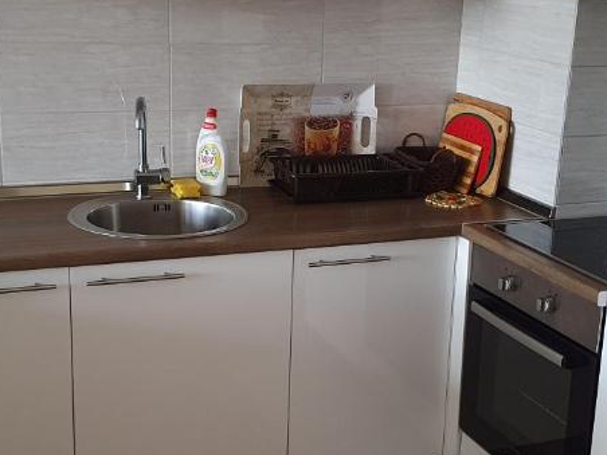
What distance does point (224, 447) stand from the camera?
276 centimetres

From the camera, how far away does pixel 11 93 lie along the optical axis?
9.33ft

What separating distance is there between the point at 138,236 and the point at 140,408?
42cm

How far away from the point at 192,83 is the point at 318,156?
0.41 meters

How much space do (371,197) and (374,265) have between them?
312 mm

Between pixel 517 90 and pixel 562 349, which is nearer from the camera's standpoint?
pixel 562 349

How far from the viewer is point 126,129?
2.98m

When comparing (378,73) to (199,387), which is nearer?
(199,387)

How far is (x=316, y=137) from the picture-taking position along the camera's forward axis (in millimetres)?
3137

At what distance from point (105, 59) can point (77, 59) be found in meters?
0.07

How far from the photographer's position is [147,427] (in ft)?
8.73

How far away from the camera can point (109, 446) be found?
2.64 meters

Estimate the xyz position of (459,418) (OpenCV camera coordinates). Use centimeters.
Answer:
(42, 51, 294)

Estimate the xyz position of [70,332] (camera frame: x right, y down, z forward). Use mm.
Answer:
(-530, 238, 2517)

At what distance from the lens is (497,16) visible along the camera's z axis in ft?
10.1

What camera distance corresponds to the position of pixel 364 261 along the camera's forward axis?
2753 mm

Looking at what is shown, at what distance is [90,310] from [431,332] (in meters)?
0.91

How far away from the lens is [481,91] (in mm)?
3182

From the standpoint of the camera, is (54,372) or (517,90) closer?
(54,372)

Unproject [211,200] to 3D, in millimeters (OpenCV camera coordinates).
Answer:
(-247, -72, 2966)

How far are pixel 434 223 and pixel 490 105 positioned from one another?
50cm
